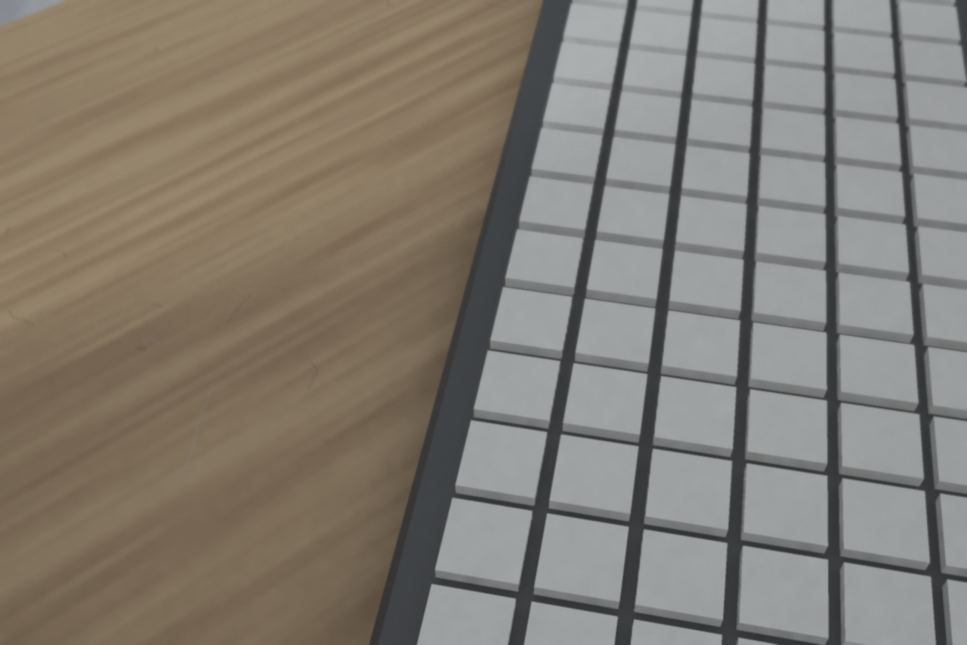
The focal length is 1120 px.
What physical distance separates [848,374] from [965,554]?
0.045 meters

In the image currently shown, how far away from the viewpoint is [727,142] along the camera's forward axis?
290 millimetres

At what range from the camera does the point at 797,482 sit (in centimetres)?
22.4

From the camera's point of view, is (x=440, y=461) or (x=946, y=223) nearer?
(x=440, y=461)

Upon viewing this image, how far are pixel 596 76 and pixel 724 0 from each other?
54 millimetres

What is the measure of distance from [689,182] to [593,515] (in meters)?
0.098

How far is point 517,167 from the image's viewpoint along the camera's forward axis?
28.9cm

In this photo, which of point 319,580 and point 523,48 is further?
point 523,48

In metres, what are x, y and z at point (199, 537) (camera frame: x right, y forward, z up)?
(-0.060, 0.236, -0.045)

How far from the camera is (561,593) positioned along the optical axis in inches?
8.24

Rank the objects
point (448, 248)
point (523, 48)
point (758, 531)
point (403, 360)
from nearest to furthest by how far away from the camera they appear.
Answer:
point (758, 531)
point (403, 360)
point (448, 248)
point (523, 48)

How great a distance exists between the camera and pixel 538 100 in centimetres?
30.6

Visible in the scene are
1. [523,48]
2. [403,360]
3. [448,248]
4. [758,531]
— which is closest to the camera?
[758,531]

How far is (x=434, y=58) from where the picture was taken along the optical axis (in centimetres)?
34.1

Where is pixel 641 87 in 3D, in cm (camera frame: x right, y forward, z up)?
(4.3, 30.5, 6.4)

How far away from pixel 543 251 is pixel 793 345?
0.061 meters

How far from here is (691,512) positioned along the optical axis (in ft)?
0.721

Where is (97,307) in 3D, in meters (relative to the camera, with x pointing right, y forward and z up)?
(-0.095, 0.277, 0.004)

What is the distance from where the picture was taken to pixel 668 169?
0.283m

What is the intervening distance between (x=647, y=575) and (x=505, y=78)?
0.174 m

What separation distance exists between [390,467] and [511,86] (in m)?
0.136

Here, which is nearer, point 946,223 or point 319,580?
point 319,580

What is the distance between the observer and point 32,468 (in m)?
0.247
